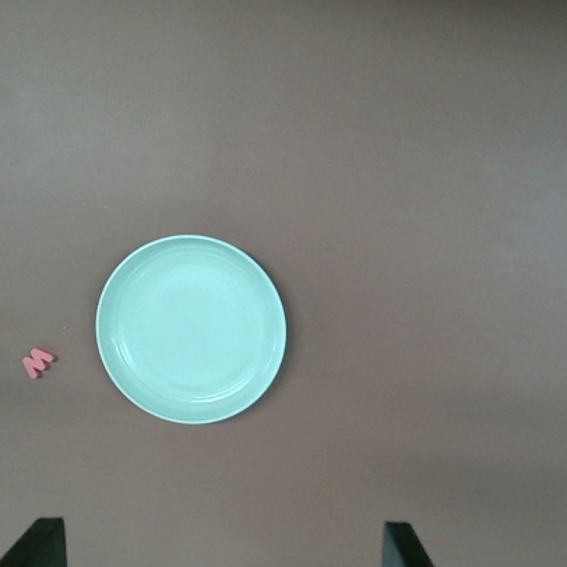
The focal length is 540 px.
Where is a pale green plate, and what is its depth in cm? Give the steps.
Location: (192, 320)
Edges: (97, 329), (285, 329)
Size in pixels = 285 - 97 = 188 px
True size: about 19.9 cm
Depth = focal length * true size / size in pixels = 540 * 19.9 / 188 = 57.2 cm
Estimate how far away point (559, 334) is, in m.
0.559
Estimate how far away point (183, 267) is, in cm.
56.5
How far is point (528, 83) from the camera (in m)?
0.519
